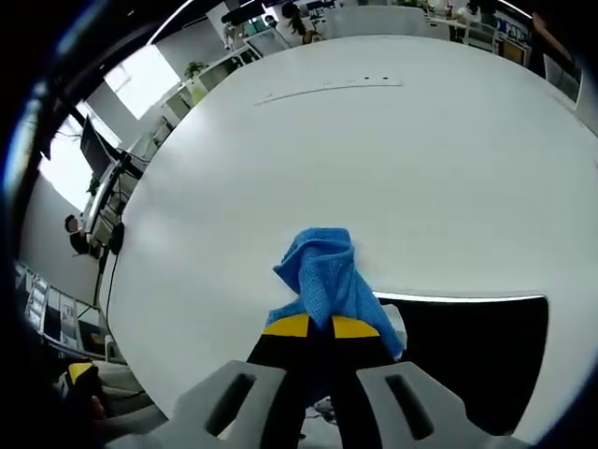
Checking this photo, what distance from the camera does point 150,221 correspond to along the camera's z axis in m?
0.293

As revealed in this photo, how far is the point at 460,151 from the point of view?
0.156 metres

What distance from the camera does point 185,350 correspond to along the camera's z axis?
0.498 ft

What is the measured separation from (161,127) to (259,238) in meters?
4.826

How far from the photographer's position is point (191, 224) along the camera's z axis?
0.759ft

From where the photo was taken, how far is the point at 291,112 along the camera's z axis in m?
0.276

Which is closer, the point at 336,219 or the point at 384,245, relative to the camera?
the point at 384,245

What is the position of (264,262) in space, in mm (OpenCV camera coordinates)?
(-40, 31, 170)

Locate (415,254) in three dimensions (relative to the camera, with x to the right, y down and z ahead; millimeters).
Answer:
(80, 21, 132)

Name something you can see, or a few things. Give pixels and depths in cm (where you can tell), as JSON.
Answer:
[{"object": "dark mirror", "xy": [476, 351]}, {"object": "white table", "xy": [392, 178], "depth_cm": 16.7}, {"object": "blue cloth", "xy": [322, 267], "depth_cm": 10.3}]

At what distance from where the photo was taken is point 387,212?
154mm

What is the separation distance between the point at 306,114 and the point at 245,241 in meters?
0.205

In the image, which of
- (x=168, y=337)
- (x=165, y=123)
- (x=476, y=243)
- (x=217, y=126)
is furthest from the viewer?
(x=165, y=123)

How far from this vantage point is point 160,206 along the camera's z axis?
0.299 m

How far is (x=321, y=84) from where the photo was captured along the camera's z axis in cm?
30.1

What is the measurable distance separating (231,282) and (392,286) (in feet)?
0.465

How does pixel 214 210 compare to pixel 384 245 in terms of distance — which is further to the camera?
pixel 214 210

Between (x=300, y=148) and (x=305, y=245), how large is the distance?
0.158 meters
